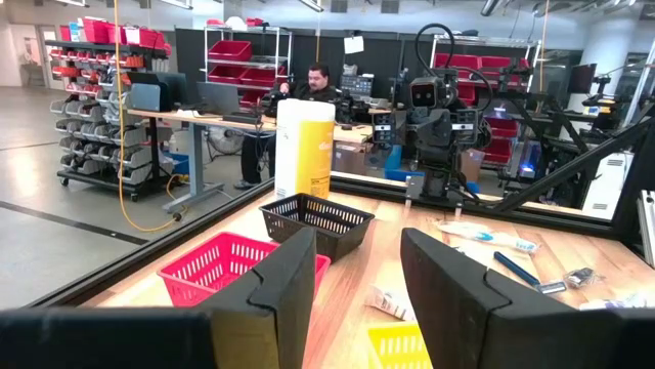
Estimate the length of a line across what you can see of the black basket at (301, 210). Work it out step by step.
Physical size ≈ 16.1 cm
Edges: (262, 210), (361, 241)
Size in the image = sqrt((361 - 262)^2 + (241 - 210)^2) = 104 px
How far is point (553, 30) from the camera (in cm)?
361.0
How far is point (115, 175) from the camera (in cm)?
287.8
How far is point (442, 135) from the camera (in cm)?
55.6
